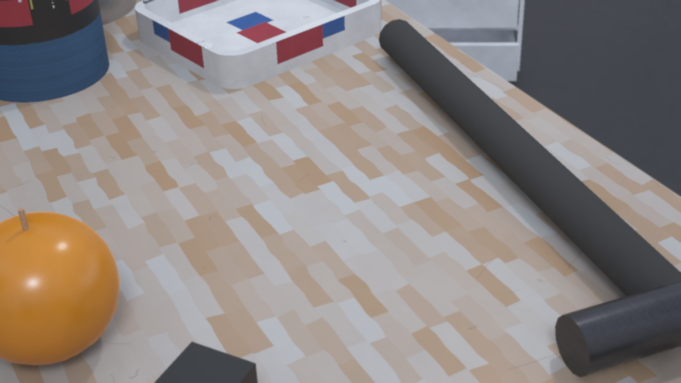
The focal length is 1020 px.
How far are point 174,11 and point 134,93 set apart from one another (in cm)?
10.6

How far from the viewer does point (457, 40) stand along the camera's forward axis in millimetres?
2077

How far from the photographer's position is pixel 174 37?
680 millimetres

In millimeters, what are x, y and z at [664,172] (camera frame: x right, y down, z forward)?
(536, -31, 1682)

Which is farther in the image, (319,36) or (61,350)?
(319,36)

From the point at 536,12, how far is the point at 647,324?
189.6 centimetres

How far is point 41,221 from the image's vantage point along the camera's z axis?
42.9cm

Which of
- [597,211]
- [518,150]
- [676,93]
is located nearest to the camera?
[597,211]

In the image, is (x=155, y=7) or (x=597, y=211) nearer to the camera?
(x=597, y=211)

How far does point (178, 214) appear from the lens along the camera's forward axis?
53.9cm

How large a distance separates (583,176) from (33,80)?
34.3 centimetres

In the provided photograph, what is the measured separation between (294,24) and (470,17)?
1.256m

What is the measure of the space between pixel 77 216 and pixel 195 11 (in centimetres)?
25.8

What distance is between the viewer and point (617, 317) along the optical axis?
420mm

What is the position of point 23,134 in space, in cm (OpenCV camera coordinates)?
(-19.2, -3.4, 61.5)

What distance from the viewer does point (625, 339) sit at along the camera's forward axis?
417mm

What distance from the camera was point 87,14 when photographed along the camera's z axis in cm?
64.6

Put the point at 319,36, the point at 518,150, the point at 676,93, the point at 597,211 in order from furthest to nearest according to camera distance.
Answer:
the point at 676,93, the point at 319,36, the point at 518,150, the point at 597,211

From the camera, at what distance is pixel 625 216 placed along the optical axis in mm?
525

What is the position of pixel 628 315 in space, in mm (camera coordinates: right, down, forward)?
(120, 51, 421)

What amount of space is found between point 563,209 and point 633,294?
7.4 cm

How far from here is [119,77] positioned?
2.215 feet
